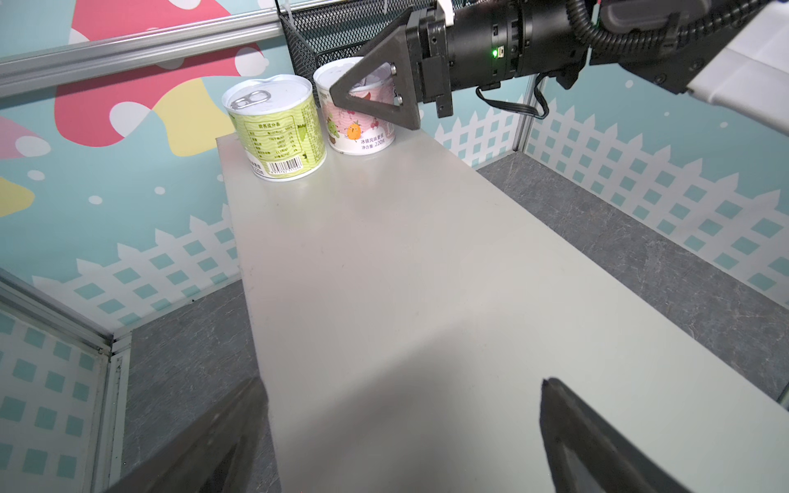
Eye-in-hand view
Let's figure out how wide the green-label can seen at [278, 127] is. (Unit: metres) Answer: About 0.070m.
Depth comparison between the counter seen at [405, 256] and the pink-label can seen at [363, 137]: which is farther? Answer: The pink-label can, I'd say.
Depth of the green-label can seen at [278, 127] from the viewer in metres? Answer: Somewhere near 0.227m.
